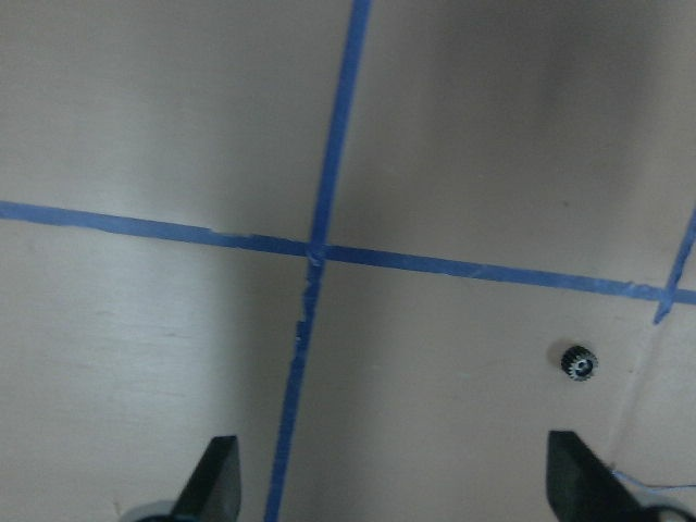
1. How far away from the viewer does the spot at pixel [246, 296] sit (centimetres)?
The spot at pixel [246, 296] sits 29.6 cm from the camera.
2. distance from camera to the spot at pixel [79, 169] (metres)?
The distance from the camera to the spot at pixel [79, 169] is 0.268 m.
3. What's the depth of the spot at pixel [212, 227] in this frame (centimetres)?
The spot at pixel [212, 227] sits 28.3 cm from the camera.
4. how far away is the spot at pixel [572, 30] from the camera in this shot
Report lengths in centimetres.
The spot at pixel [572, 30] appears at a camera distance of 27.1 cm.
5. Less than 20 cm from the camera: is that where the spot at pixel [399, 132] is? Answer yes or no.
No
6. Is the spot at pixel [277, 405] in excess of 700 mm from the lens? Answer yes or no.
No
